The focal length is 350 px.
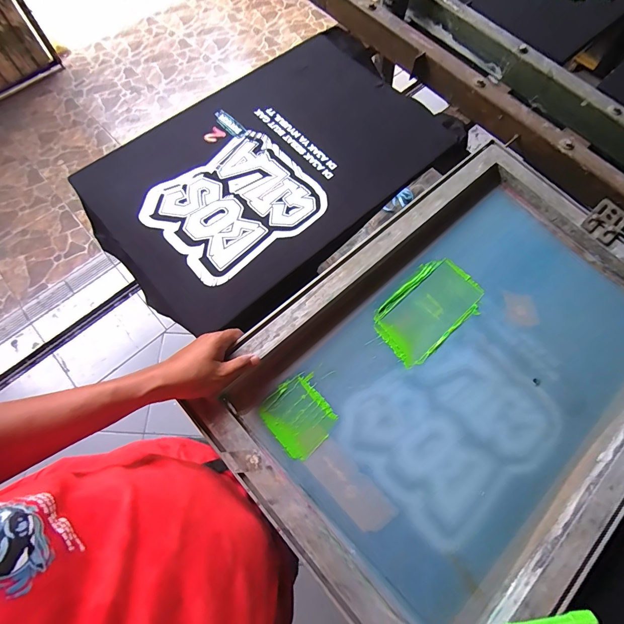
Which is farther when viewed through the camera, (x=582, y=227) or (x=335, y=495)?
(x=582, y=227)

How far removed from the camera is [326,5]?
2.583 feet

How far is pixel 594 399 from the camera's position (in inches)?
19.88

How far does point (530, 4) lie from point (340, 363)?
1038 millimetres

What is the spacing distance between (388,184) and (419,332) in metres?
0.283

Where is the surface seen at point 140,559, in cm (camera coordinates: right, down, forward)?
(-12.6, 18.2, 26.0)

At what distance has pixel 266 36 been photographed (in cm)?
220.2

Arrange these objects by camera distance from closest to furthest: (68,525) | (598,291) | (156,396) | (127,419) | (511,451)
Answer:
(68,525)
(156,396)
(511,451)
(598,291)
(127,419)

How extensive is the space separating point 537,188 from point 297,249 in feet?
1.381

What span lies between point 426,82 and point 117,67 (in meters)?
2.160

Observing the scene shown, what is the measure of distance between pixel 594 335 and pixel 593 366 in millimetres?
53

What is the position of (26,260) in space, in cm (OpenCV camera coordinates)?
(-124.9, -22.4, 155.3)

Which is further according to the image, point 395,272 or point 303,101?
point 303,101

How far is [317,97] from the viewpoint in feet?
2.248

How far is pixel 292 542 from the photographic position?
399 mm

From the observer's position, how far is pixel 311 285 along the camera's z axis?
509 mm

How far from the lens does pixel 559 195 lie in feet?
1.975

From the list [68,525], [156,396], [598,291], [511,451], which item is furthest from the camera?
[598,291]

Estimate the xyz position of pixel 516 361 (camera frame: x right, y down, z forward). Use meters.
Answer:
(0.302, 0.073, 0.524)

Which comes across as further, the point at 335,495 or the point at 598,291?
the point at 598,291

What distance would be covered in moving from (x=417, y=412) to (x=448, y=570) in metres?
0.185

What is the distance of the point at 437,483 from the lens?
0.468 metres

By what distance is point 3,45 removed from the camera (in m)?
1.840
